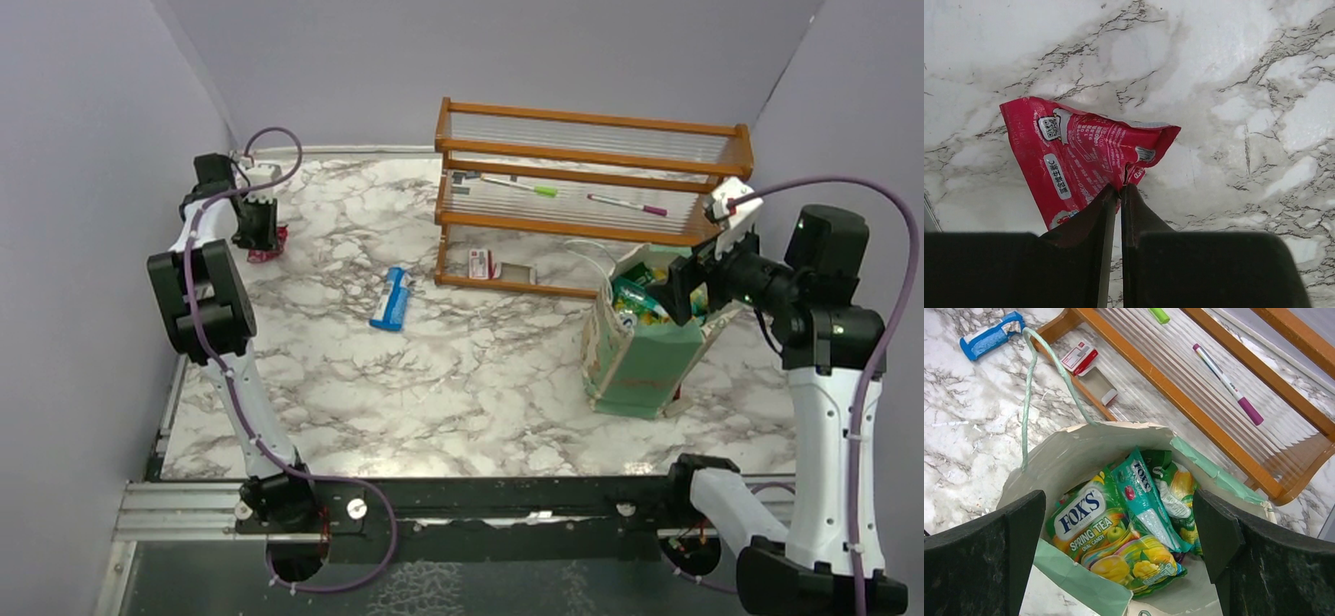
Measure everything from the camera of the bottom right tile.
Q1. In the approach direction, what's the distance between the fingertips and the teal packet at pixel (1145, 497)?
A1. 81 mm

Q2. Is the teal packet at pixel (1145, 497) leftward or rightward of the gripper?
A2. Right

